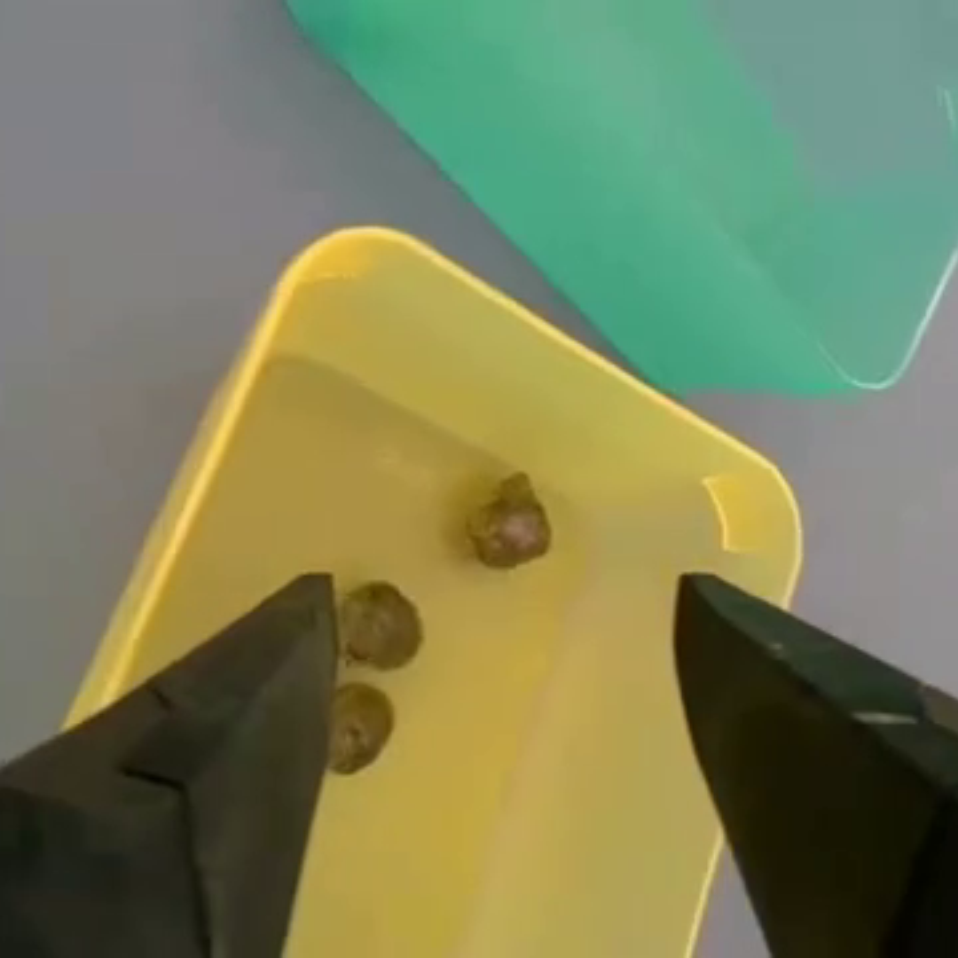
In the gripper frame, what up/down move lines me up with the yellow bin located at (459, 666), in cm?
Down by 6.6cm

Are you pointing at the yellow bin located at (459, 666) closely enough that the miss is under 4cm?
No

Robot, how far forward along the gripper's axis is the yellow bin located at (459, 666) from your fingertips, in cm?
About 9.5cm

